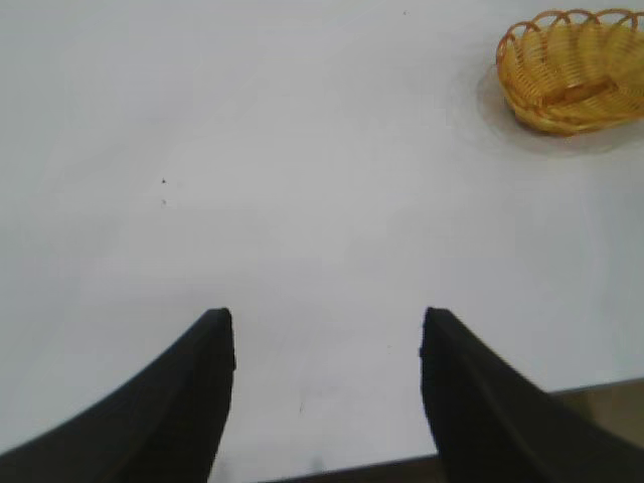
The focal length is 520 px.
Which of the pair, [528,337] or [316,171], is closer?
[528,337]

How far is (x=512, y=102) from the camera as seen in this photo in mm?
407

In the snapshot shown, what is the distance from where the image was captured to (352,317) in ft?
1.167

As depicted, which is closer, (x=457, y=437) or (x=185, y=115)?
(x=457, y=437)

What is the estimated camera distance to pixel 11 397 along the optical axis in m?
0.324

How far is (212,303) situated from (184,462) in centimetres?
27.8

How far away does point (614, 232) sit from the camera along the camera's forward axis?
0.392 m

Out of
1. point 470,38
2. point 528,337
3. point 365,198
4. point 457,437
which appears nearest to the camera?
point 457,437

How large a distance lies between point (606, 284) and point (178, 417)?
1.191 ft

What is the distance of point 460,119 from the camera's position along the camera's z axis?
1.467 feet

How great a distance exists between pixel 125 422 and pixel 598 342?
1.144 feet

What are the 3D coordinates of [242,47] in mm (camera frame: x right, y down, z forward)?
(-80, -167, 483)

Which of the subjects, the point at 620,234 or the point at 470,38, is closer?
the point at 620,234

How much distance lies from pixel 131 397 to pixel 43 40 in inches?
19.75

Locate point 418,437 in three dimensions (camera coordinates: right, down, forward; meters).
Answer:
(0.054, 0.127, 0.318)

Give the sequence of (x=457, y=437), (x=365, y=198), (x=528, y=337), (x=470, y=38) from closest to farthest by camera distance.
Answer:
1. (x=457, y=437)
2. (x=528, y=337)
3. (x=365, y=198)
4. (x=470, y=38)

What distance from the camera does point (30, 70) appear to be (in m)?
0.462

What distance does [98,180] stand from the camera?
0.406 meters

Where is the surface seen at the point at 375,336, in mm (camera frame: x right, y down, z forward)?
(32, 73, 349)

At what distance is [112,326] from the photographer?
13.70 inches

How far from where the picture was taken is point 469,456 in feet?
0.297

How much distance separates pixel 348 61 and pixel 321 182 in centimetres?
13.7

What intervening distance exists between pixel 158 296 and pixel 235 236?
68 mm
